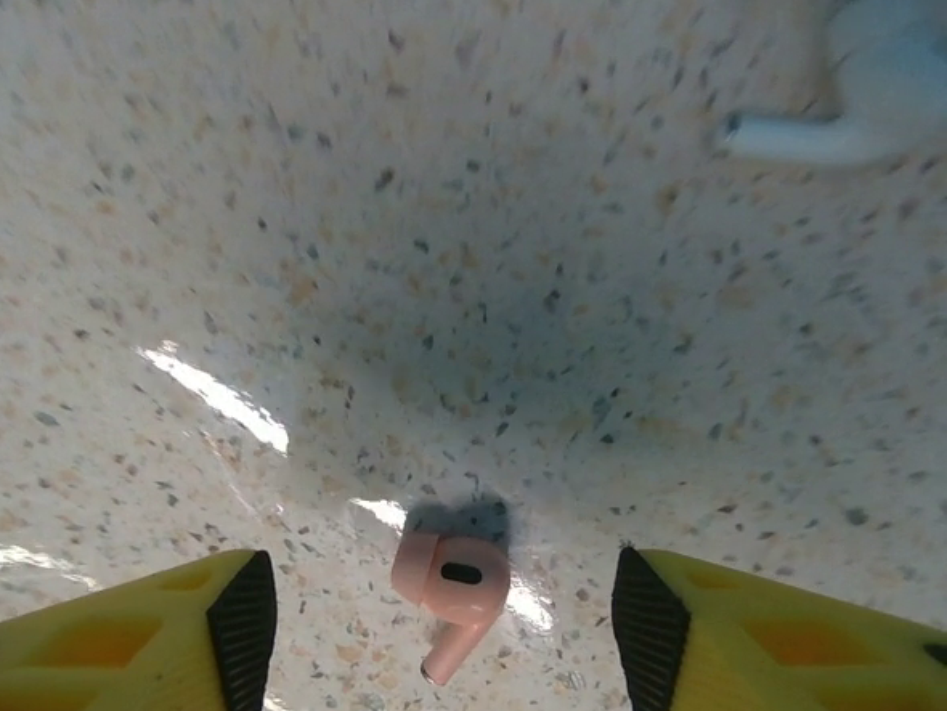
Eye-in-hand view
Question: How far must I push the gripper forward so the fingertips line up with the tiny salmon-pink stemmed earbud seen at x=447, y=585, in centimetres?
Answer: The remaining forward travel before the fingers are even with the tiny salmon-pink stemmed earbud seen at x=447, y=585 is 1.2 centimetres.

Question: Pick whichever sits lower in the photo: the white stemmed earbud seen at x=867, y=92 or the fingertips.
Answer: In the photo, the fingertips appear lower than the white stemmed earbud seen at x=867, y=92.

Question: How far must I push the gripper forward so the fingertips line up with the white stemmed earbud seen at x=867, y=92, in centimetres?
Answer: The remaining forward travel before the fingers are even with the white stemmed earbud seen at x=867, y=92 is 2.8 centimetres.

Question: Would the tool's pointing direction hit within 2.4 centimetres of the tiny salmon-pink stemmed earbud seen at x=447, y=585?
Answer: yes

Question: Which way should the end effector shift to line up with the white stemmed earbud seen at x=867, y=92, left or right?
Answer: Compared with the jaws, the white stemmed earbud seen at x=867, y=92 is off to the right.

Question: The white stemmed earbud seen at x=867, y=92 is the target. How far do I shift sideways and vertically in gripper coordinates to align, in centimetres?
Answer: Aligning the claw with the white stemmed earbud seen at x=867, y=92 in the gripper frame takes 6.0 centimetres right and 6.6 centimetres up.

